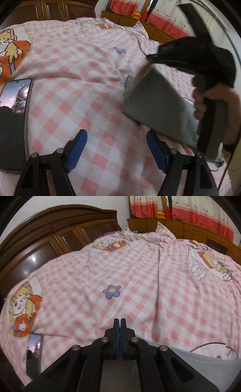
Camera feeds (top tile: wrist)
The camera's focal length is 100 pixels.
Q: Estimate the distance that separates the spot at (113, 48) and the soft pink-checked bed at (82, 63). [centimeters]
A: 13.4 centimeters
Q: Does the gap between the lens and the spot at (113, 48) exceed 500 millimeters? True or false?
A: false
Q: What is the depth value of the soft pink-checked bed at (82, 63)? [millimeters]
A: 200 millimeters
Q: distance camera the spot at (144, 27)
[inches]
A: 62.0 inches
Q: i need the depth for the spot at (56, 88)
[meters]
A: 0.137 meters
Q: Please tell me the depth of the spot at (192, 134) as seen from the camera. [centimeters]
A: 15.2 centimeters
